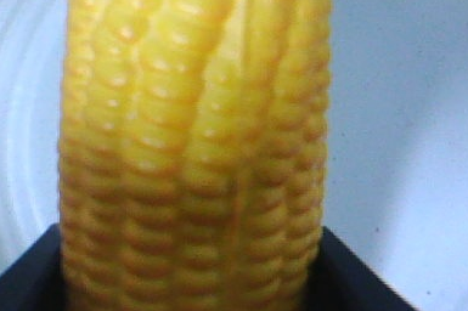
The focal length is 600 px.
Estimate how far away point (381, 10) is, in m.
0.166
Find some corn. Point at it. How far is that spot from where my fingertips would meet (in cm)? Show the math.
Where the fingertips would meet: pixel (193, 268), depth ≈ 12.0 cm
Corn: pixel (196, 80), depth ≈ 8.3 cm
Ahead = object depth - fingertip depth = 8.3 - 12.0 = -3.7 cm
Right of the fingertips ≈ 0.0 cm
Down from the fingertips ≈ -3.5 cm
Total distance = √(ahead² + right² + down²) = √((-3.7)² + 0.0² + (-3.5)²) = 5.1 cm
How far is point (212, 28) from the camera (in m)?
0.082
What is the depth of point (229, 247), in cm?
8.9
